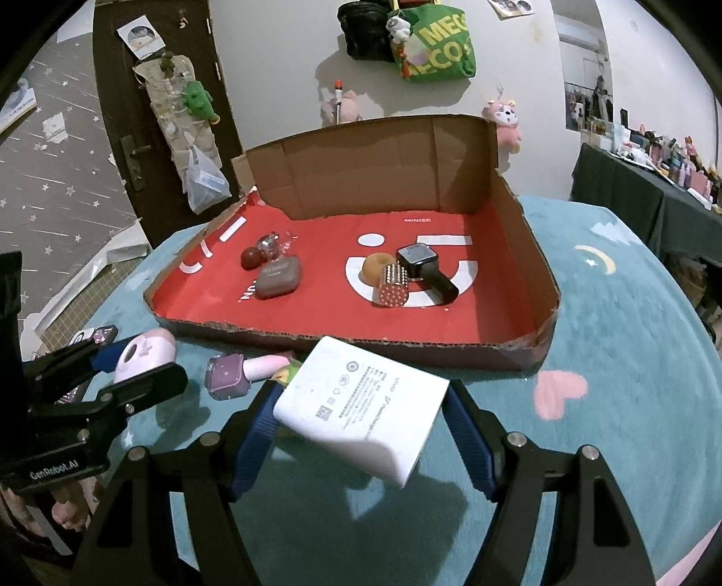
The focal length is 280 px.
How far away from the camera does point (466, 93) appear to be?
880 mm

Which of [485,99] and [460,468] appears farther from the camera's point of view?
[485,99]

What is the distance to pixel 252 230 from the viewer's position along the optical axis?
0.370m

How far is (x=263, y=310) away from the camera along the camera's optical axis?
0.860 ft

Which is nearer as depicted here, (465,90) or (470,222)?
(470,222)

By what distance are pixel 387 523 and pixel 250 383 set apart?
0.143 m

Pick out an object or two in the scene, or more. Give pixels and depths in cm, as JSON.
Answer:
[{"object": "purple nail polish bottle", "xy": [232, 374], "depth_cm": 19.1}, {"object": "black watch", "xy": [424, 266], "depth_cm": 24.3}, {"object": "white charger block", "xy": [361, 405], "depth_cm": 9.6}]

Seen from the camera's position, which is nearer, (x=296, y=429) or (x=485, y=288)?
(x=296, y=429)

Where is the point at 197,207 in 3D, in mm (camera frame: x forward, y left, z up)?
(1058, 765, 494)

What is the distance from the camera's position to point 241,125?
121.8cm

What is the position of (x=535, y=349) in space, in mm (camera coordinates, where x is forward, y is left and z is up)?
(136, -100, -21)

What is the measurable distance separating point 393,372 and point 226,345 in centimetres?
19.2

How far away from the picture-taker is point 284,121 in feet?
3.867

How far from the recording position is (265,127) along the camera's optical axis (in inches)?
47.84

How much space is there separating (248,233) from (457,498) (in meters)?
0.391

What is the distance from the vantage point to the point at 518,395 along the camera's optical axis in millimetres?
158

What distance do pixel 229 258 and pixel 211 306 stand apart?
8.1 centimetres

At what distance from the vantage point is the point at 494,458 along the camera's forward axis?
66 millimetres
